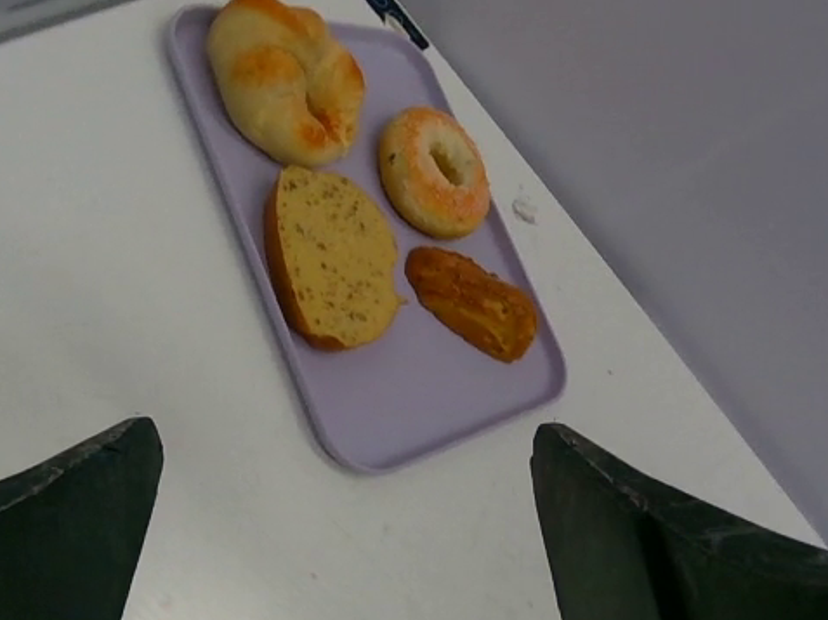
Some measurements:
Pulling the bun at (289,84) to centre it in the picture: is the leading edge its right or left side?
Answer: right
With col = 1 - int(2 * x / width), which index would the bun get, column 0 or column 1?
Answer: column 1
